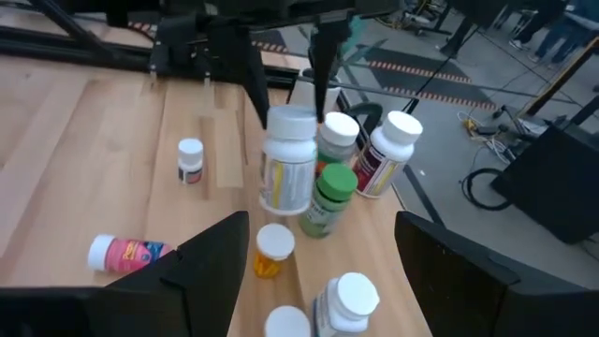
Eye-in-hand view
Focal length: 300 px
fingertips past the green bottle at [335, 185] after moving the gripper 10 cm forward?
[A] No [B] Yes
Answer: [A]
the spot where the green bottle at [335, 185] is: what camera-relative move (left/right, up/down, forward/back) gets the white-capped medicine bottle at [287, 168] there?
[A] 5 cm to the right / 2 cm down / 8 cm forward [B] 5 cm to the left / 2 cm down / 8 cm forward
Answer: [A]
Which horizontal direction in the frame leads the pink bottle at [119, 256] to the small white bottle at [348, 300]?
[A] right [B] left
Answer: [A]
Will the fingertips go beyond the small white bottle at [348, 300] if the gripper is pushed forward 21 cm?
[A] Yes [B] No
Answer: [A]
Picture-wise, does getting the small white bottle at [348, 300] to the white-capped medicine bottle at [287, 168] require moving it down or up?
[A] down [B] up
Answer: [B]
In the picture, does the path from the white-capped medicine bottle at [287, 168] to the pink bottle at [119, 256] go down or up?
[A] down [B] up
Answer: [A]
